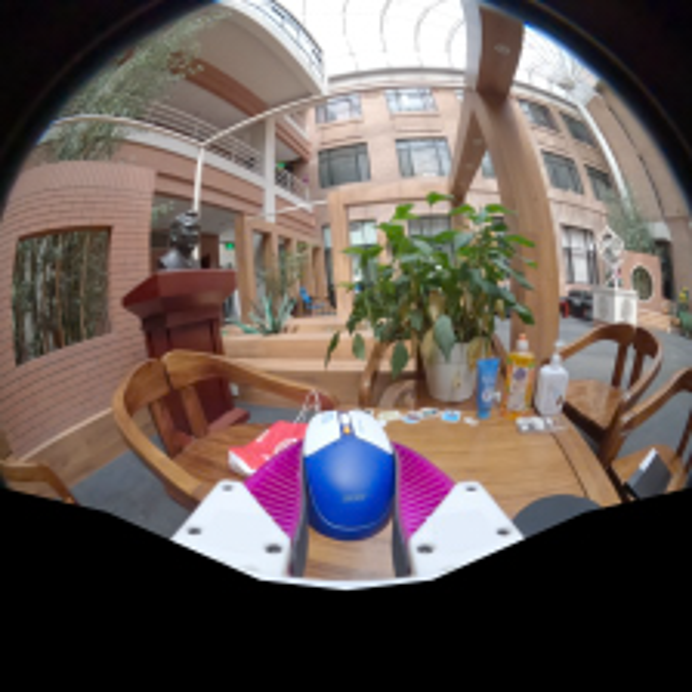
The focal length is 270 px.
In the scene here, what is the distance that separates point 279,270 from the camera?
607.8 cm

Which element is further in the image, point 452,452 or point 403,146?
point 403,146

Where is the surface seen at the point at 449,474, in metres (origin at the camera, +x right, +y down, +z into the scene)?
(0.197, 0.247, 0.448)

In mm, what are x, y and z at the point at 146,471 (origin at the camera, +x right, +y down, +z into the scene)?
(-1230, 777, 1164)

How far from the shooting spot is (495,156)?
1.38 metres

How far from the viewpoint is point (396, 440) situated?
59.4 centimetres

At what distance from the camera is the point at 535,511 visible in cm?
28.6

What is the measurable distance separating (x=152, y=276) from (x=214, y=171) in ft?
16.10

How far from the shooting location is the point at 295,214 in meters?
7.04

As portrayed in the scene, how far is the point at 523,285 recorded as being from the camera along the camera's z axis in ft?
2.79

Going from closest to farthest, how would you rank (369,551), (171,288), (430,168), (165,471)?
(369,551) < (165,471) < (171,288) < (430,168)

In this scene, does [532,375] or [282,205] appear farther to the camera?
[282,205]

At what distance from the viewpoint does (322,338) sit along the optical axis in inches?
90.03

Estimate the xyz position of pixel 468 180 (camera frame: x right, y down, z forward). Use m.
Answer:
(1.785, -2.415, 3.125)

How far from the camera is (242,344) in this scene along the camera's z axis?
2.57 metres

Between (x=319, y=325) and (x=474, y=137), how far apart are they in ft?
10.15

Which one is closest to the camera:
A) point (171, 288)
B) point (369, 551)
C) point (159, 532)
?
point (369, 551)

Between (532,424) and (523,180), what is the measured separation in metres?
1.64

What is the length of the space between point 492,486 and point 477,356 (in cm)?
70.7

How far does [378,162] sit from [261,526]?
28.404ft

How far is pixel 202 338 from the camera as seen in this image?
1.52m

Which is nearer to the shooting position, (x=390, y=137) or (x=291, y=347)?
(x=291, y=347)

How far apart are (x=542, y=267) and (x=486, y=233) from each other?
777mm
